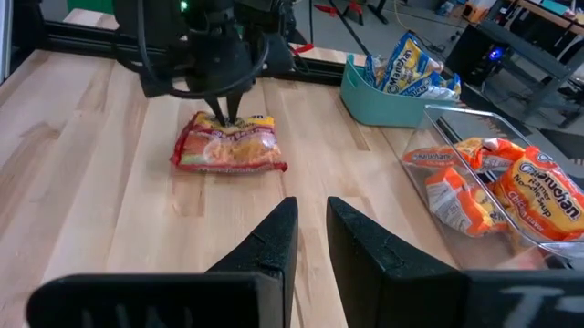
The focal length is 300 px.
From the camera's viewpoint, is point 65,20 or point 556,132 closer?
point 65,20

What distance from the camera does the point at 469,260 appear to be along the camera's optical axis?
0.352m

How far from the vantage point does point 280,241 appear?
7.1cm

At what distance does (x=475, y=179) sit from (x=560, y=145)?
3.093 meters

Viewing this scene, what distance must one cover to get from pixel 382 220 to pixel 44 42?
0.595 metres

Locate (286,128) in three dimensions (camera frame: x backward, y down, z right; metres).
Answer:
(-0.485, -0.057, -0.004)

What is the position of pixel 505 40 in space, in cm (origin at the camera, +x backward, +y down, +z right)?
(-286.3, -119.8, 209.7)

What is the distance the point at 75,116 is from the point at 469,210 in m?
0.521

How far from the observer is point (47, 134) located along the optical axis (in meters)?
0.364

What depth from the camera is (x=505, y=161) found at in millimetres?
412

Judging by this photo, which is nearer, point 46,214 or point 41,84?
point 46,214

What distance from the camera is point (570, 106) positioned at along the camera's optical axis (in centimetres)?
288.2

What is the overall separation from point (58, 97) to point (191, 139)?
217mm

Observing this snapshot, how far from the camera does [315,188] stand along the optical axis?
0.406 metres

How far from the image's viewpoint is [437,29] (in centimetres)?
447.2

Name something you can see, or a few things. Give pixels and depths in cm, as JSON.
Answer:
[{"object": "red-and-yellow Maruchan roast beef packet", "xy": [229, 146], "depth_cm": 37.1}]

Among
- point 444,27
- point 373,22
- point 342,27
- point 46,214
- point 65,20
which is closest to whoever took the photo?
point 46,214

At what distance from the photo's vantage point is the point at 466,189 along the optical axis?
1.236 feet
